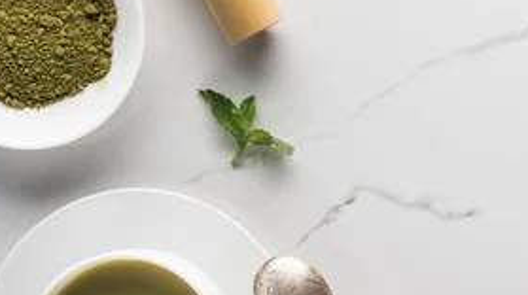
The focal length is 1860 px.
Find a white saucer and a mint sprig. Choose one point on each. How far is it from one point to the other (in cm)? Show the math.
White saucer: at (95, 239), depth ≈ 83.8 cm
Mint sprig: at (241, 123), depth ≈ 85.8 cm
Gap across the image ≈ 8.2 cm
Depth gap = 85.8 - 83.8 = 2.0 cm
Distance = √(gap across the image² + depth gap²) = √(8.2² + 2.0²) = 8.4 cm
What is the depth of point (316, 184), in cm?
87.1
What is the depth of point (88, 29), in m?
0.84
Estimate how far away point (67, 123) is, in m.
0.84
